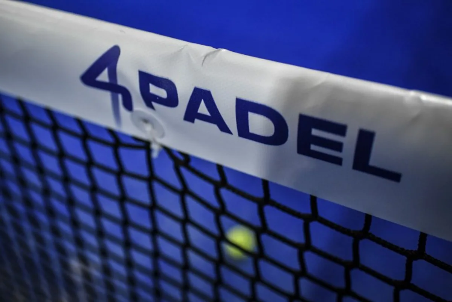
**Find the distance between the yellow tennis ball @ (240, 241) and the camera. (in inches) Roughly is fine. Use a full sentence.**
Seen from the camera, the yellow tennis ball @ (240, 241) lies at a depth of 59 in.

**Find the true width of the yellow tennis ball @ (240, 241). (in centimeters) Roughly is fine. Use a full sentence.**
Measured across, the yellow tennis ball @ (240, 241) comes to 6 cm.

